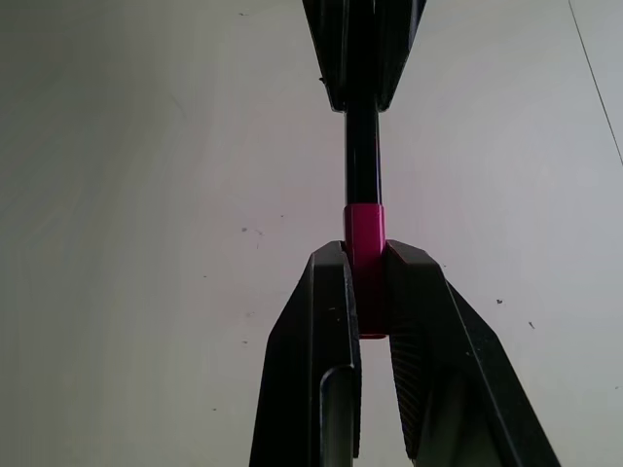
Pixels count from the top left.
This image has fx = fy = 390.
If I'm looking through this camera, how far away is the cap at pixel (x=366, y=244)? About 0.09m
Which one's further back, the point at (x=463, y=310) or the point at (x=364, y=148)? The point at (x=364, y=148)
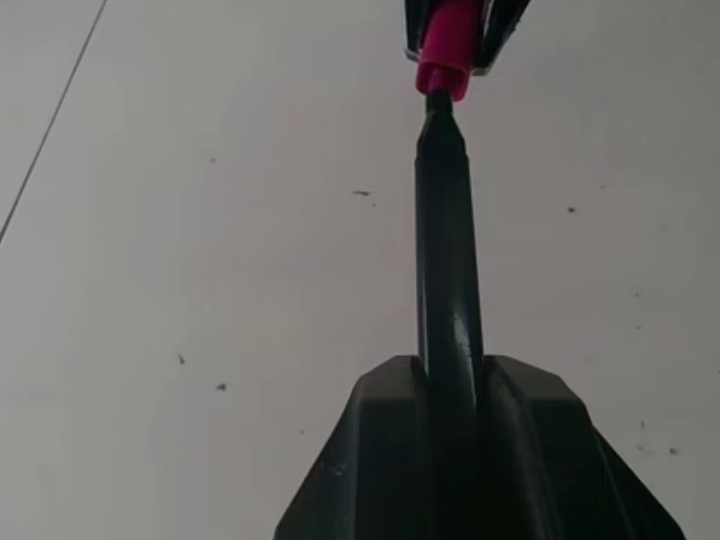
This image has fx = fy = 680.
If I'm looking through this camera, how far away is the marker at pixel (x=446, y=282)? About 0.10m
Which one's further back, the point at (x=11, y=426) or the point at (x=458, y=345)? The point at (x=11, y=426)
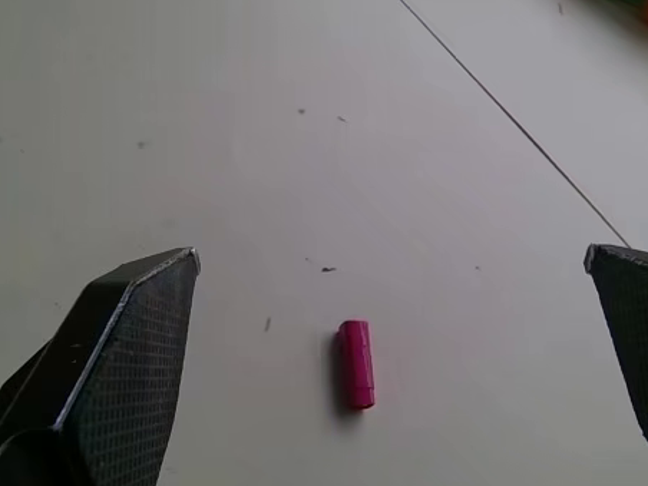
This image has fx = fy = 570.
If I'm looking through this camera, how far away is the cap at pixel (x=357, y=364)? About 0.20m
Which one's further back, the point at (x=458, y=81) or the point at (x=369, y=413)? The point at (x=458, y=81)
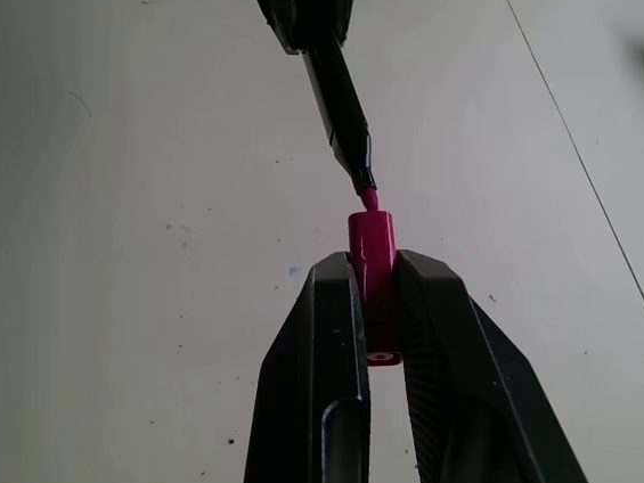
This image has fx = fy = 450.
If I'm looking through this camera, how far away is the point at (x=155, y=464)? About 0.15m
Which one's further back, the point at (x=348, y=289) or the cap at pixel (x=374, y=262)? The cap at pixel (x=374, y=262)
